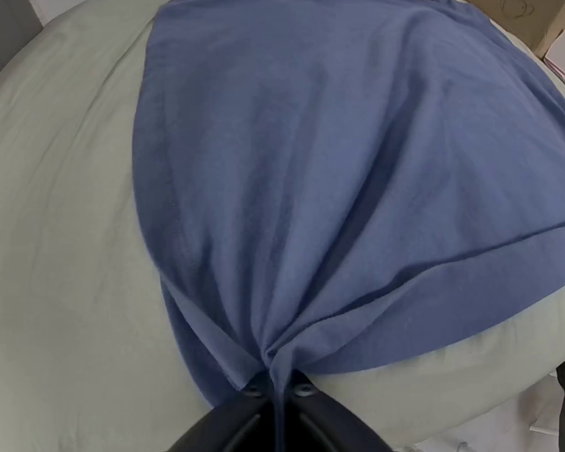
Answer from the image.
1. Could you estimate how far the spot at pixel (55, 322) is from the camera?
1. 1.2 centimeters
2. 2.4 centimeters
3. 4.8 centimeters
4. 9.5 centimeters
4
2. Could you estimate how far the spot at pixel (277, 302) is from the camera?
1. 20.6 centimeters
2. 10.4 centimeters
2
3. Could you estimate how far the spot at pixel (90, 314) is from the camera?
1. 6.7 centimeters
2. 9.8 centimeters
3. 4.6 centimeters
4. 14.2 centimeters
2
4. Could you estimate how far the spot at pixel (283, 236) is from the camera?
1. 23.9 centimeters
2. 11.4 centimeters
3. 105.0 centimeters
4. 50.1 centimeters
2
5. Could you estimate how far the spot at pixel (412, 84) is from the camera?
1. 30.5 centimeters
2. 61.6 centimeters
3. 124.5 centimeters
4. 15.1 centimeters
4
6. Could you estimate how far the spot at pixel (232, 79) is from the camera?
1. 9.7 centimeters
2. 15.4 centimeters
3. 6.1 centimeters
2
